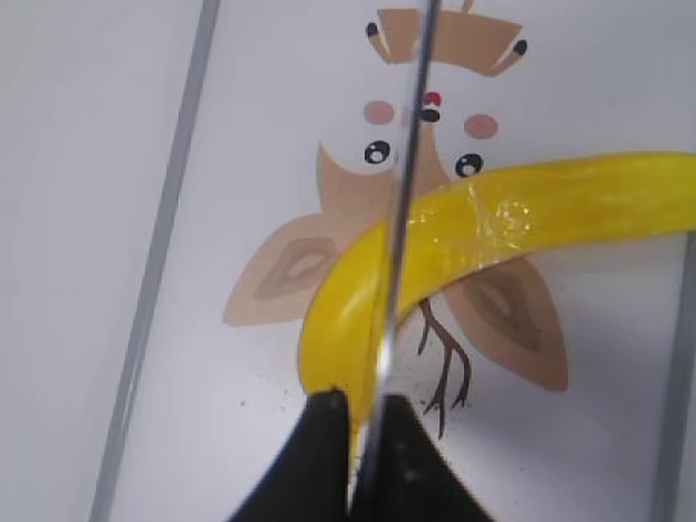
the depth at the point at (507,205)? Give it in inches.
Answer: 10.7
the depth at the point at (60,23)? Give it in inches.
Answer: 13.6
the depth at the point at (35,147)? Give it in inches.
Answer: 13.4
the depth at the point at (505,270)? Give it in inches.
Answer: 11.7
